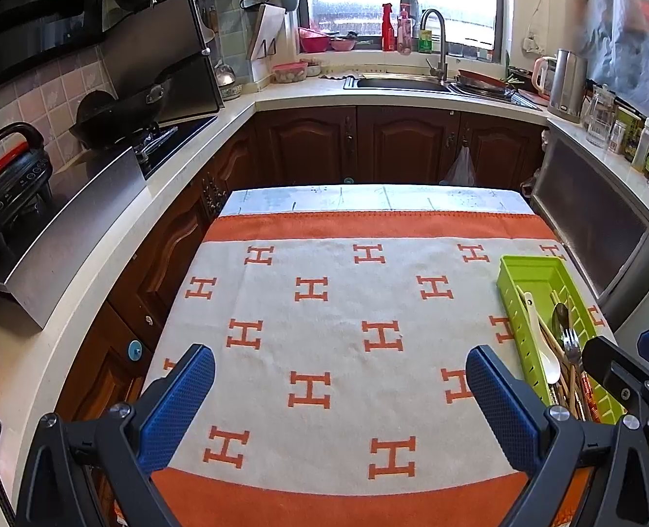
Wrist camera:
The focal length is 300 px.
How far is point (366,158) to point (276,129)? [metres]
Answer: 0.343
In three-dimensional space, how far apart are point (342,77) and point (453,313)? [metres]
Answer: 1.156
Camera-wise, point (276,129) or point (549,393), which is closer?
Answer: point (549,393)
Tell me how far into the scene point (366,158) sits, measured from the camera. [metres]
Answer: 1.033
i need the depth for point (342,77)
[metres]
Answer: 1.120
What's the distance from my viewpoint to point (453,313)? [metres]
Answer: 0.372
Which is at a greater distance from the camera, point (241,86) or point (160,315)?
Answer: point (241,86)
